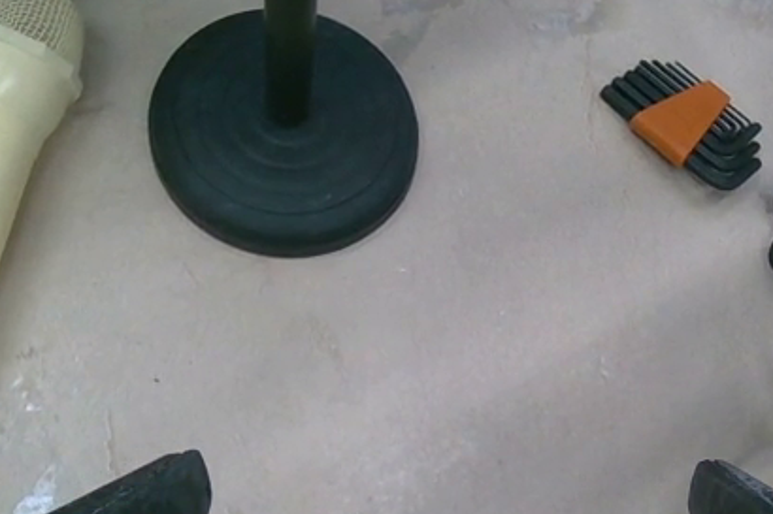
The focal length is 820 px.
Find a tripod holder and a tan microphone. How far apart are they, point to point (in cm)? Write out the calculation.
Tripod holder: at (279, 104), depth ≈ 31.2 cm
Tan microphone: at (8, 32), depth ≈ 28.2 cm
Offset in the image plane ≈ 9.0 cm
Depth offset = 31.2 − 28.2 = 3.0 cm
Straight-line distance = √(offset in the image plane² + depth offset²) = √(9.0² + 3.0²) = 9.5 cm
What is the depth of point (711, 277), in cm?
37.8
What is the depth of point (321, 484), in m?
0.312
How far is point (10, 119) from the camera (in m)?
0.286
